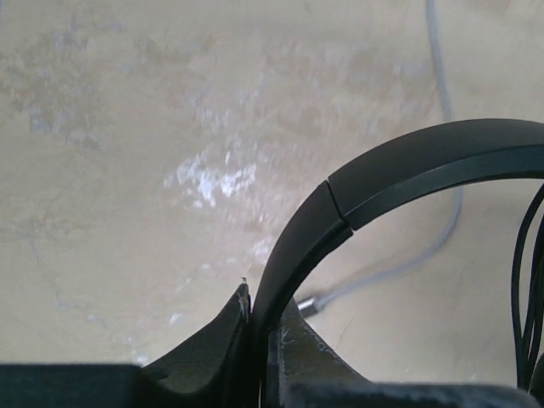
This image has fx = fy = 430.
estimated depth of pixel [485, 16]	0.332 m
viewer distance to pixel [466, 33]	0.333 m
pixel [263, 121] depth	0.358 m
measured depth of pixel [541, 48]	0.323 m
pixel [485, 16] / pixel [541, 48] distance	0.049 m
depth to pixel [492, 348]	0.318 m
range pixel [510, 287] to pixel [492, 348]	0.049 m
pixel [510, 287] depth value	0.318 m
